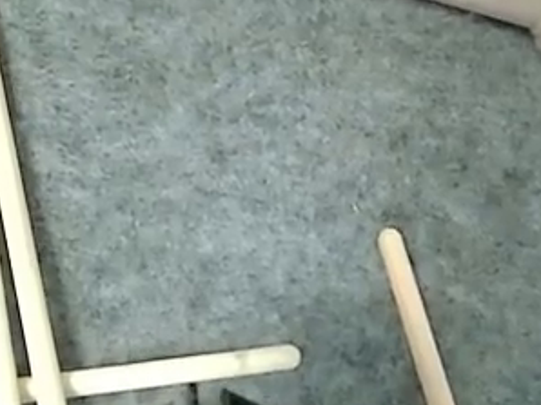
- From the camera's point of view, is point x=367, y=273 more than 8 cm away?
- Yes.
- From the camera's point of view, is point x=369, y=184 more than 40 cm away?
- No.
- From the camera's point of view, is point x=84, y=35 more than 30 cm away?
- No.
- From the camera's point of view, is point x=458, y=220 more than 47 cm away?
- No.
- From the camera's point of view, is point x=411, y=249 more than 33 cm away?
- No.
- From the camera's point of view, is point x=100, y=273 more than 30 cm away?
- No.
